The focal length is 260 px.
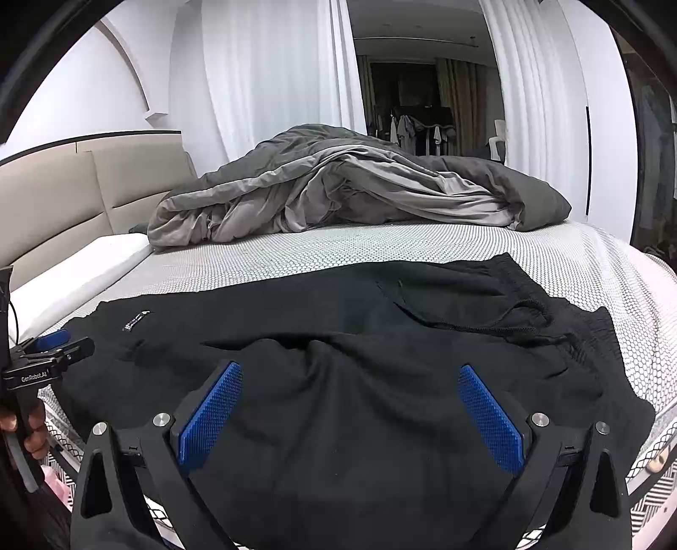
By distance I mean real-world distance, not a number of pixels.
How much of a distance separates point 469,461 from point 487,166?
920 millimetres

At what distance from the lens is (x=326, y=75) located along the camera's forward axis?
1.549 meters

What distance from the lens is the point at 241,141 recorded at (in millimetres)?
1863

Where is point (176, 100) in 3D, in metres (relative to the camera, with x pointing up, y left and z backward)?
(1.727, 1.579, -1.605)

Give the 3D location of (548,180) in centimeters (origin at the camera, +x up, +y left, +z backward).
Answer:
(92.2, -181.3, -165.2)

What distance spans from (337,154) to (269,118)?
5.205 ft

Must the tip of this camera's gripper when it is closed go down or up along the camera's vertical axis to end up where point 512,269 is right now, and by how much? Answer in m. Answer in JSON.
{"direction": "up", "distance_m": 0.058}

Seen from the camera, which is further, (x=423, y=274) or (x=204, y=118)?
(x=204, y=118)

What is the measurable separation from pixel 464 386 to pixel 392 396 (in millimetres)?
83

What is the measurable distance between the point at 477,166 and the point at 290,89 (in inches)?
67.93

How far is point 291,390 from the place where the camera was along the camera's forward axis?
0.582 ft

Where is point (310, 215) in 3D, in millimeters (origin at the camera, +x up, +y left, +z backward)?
(233, 113, -861)

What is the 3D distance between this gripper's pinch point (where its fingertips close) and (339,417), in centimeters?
6.0

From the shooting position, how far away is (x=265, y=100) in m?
1.719

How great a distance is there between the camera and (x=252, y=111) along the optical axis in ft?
5.805

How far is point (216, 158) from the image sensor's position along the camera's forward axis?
1939 millimetres

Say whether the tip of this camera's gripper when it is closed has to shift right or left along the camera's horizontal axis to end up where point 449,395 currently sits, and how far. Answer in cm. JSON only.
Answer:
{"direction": "right", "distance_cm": 7.6}

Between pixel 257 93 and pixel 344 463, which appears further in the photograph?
pixel 257 93

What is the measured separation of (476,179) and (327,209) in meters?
0.537

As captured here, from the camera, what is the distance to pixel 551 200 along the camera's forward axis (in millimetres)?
657

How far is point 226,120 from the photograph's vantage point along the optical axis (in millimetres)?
1740

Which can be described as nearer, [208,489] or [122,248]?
[208,489]

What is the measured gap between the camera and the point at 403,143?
3538 mm

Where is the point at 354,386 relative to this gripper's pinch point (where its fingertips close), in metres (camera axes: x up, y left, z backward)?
(-0.038, -0.006, -0.050)

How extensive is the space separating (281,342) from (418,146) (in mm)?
4139

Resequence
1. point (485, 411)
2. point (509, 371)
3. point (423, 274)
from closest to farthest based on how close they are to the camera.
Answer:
point (485, 411) < point (509, 371) < point (423, 274)

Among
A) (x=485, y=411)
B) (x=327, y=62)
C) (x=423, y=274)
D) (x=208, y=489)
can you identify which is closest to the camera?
(x=485, y=411)
